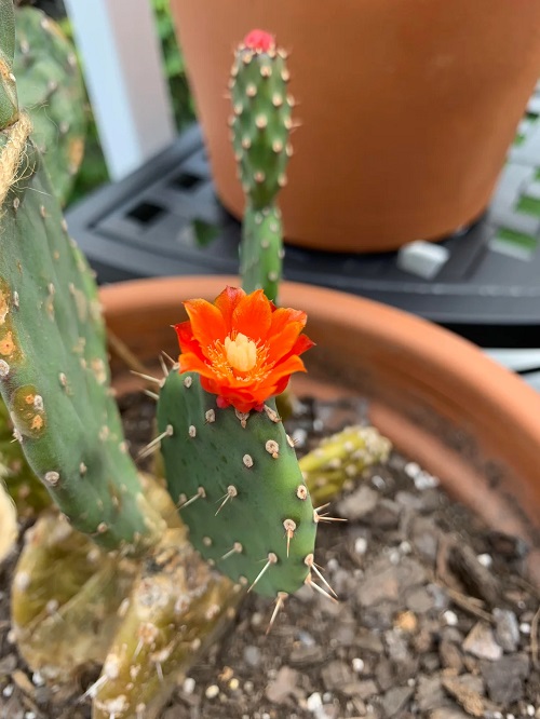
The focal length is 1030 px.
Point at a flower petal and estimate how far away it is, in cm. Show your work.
Location: (205, 322)
Endpoints: (193, 300), (215, 340)
Span in the image = √((215 - 193)² + (340 - 300)²) = 46 px
Real span ≈ 1.6 cm
Distance from the camera = focal length × real span / span in the image = 1030 × 1.6 / 46 = 35.8 cm
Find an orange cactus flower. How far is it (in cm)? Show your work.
Location: (242, 347)
Endpoints: (176, 331), (302, 362)
Span in the image = √((302 - 176)² + (362 - 331)²) = 130 px
Real span ≈ 4.5 cm
Distance from the camera = focal length × real span / span in the image = 1030 × 4.5 / 130 = 35.7 cm
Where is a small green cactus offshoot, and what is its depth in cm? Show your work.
Location: (261, 153)
Endpoints: (257, 30), (270, 298)
Span in the image = √((270 - 257)² + (298 - 30)²) = 268 px
Real span ≈ 13.3 cm
Distance from the camera = focal length × real span / span in the image = 1030 × 13.3 / 268 = 51.1 cm
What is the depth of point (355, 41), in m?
0.586
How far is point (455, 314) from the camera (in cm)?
67.9
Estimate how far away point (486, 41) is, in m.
0.586
